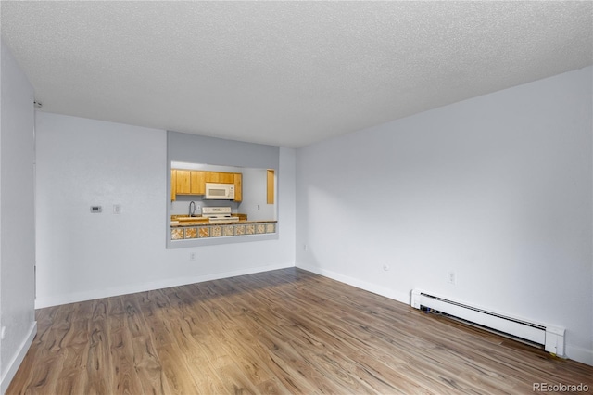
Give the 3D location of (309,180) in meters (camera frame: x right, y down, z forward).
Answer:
(0.25, -0.32, 5.30)

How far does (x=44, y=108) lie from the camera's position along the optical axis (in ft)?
10.9

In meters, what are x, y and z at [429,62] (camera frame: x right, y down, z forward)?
(1.04, -1.05, 2.20)

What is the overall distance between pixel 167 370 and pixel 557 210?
137 inches

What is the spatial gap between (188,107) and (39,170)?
81.2 inches

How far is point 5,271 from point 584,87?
460 cm

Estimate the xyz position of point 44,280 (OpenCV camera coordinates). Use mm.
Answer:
(-3107, 1021, 3461)

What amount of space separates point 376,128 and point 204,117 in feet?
7.78

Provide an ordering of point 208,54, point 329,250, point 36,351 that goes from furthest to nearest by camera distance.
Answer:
point 329,250 → point 36,351 → point 208,54

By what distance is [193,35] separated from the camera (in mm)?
1816

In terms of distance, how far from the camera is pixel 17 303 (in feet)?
7.17

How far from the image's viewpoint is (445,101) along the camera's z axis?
306cm

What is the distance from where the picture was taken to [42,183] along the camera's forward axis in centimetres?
347

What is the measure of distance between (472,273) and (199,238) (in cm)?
380

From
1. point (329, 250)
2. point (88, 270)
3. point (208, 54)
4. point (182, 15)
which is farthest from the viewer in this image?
point (329, 250)

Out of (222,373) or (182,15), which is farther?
(222,373)

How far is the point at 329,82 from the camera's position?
255 cm

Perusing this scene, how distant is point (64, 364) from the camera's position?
2.24m

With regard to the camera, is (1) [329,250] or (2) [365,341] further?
(1) [329,250]

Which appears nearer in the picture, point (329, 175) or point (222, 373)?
point (222, 373)

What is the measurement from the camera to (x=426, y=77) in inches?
97.0

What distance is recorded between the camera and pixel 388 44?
1.93 metres

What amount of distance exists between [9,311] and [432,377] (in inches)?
123
